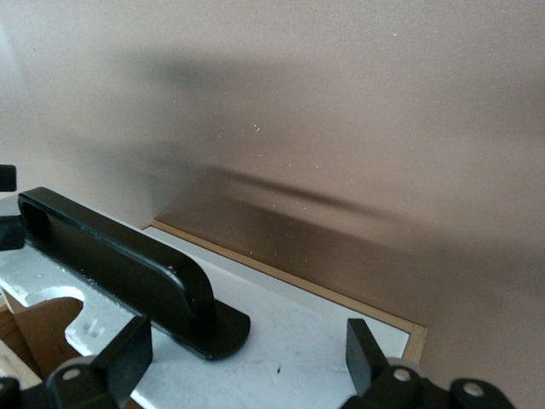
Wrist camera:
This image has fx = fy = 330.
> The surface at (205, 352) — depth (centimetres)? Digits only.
14.2
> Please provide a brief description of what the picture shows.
The picture shows a black handle mounted on a pale, flat panel beside a smooth brownish surface, with parts of a dark gripper visible at the bottom edge.
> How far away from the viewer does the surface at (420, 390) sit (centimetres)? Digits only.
9.7
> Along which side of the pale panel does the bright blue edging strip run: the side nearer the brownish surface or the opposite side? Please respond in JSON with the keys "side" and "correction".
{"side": "the side nearer the brownish surface", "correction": "The edging strip is light brown, not bright blue."}
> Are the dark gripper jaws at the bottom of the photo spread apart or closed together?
The gripper jaws are spread apart.
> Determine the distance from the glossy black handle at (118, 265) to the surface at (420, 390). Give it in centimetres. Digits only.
16.3
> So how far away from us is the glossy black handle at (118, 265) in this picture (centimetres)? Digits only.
18.9
